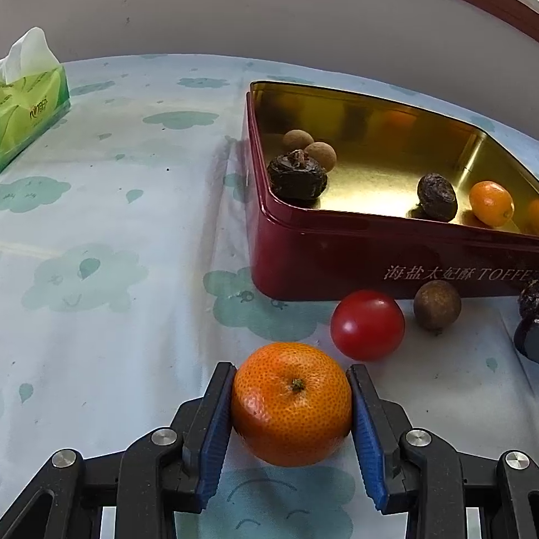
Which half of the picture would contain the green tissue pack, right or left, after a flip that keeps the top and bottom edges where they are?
right

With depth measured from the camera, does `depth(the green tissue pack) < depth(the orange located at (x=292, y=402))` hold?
no

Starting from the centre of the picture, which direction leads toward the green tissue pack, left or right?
left

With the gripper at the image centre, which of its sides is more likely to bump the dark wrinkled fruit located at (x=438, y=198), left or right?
right

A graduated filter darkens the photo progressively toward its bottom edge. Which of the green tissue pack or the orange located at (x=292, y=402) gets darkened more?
the orange

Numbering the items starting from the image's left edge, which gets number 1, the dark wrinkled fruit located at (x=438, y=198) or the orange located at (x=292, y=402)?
the orange

